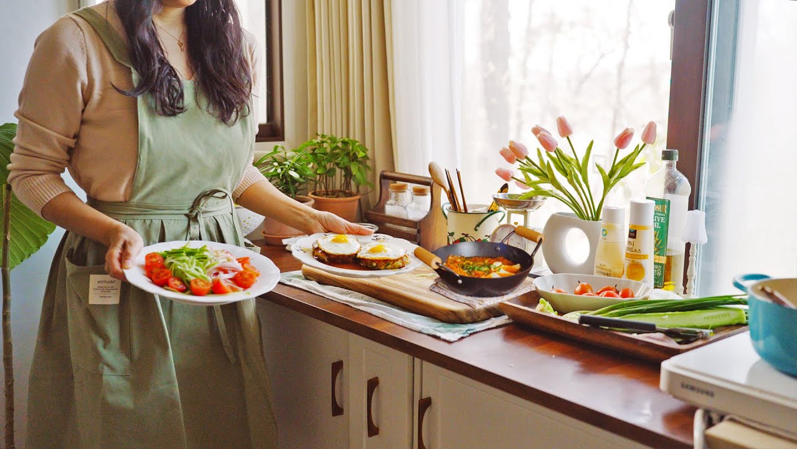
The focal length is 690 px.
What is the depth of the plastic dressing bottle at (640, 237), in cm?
154.7
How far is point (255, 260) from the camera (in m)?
1.439
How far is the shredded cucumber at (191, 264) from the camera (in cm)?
142.3
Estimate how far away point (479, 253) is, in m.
1.592
